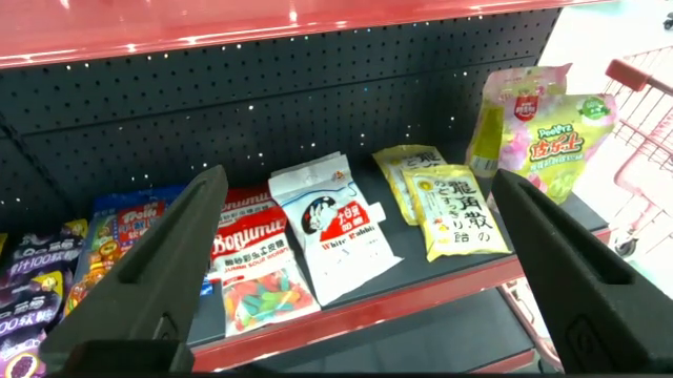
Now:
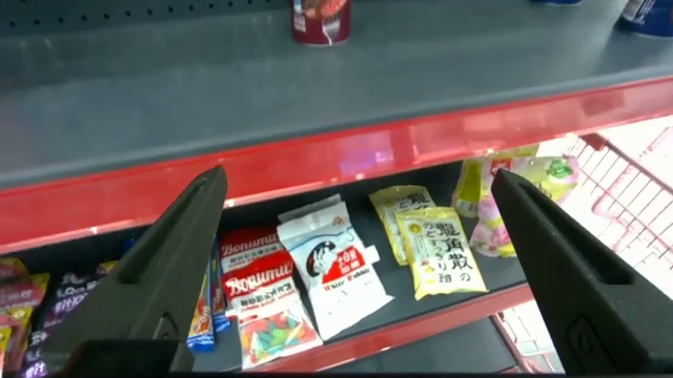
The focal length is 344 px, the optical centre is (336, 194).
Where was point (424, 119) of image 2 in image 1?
out of view
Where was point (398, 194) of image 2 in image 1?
[404, 153]
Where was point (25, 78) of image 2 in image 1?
out of view
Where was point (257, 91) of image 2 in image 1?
out of view
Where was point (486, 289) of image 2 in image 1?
[508, 250]
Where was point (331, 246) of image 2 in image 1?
[331, 201]
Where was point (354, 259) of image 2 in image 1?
[357, 216]
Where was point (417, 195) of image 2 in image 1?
[427, 154]
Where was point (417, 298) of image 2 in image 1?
[430, 260]
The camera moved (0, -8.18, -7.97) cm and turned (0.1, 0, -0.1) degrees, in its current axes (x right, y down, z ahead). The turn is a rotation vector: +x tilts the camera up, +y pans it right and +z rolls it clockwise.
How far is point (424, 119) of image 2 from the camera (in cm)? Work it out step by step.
Match in image 1: out of view, so can't triangulate
Depth by eye ≈ 26.8 cm
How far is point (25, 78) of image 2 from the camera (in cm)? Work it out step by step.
Match in image 1: out of view, so can't triangulate
Depth by eye ≈ 33.0 cm
